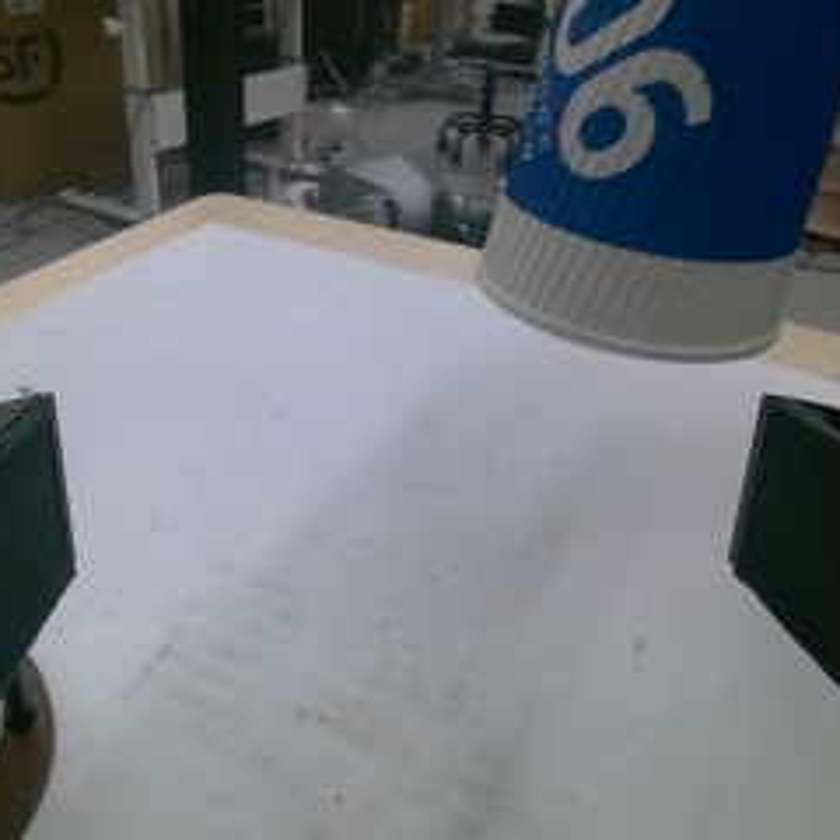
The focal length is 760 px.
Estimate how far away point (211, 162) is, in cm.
137.2
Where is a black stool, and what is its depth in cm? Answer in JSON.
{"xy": [498, 47], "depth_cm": 285.6}
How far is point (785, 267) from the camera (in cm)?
16.9
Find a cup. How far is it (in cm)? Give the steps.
Pixel: (670, 155)
Opposite edges: (528, 118), (811, 197)
Span in pixels = √((811 - 528)² + (197 - 118)²) = 294 px
Real span ≈ 6.3 cm
Distance from the camera = focal length × real span / span in pixels = 760 × 6.3 / 294 = 16.3 cm
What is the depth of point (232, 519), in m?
0.33
